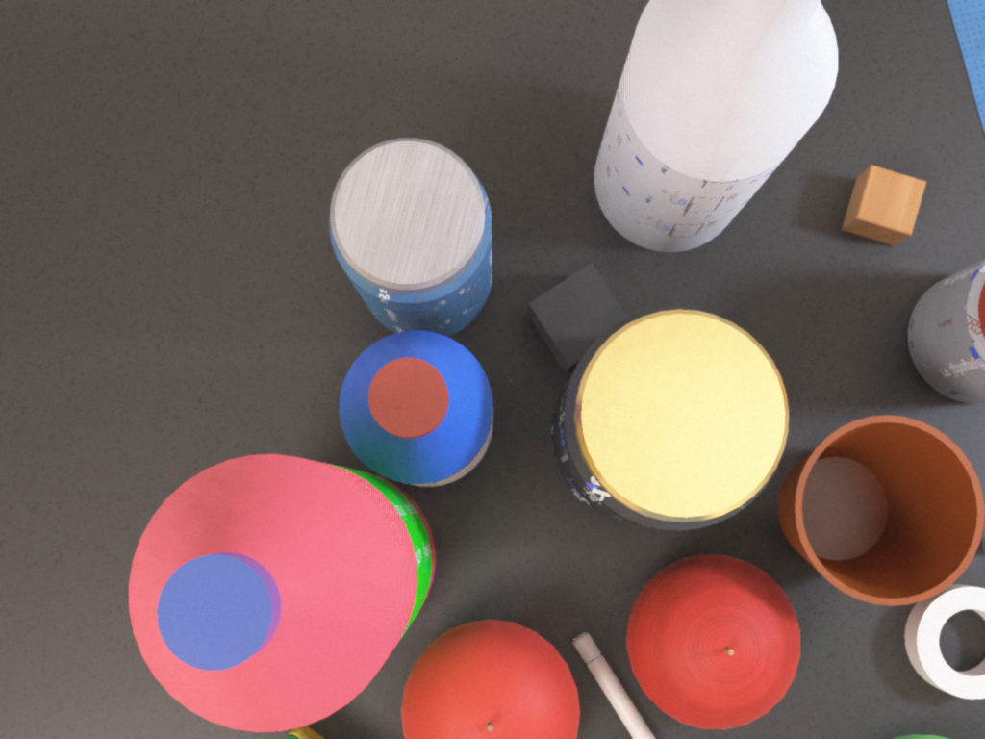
The bottle at pixel 417,409 has a depth from the camera of 49.5 centimetres.
From the jar at pixel 670,420 to the block at pixel 884,205 it is 20.6 centimetres.
Between the jar at pixel 670,420 and the block at pixel 884,205, the one more in the foreground is the jar.
The picture puts the surface at 361,517 at a depth of 41.6 centimetres.
The distance from the camera to the surface at 449,179 is 52.1 centimetres.
For the surface at 574,190 versus the surface at 348,654, closer to the camera is the surface at 348,654.
Depth comparison of the surface at 821,545 and the surface at 373,513: the farther is the surface at 821,545.
The surface at 759,275 lies at roughly 66.8 centimetres from the camera.
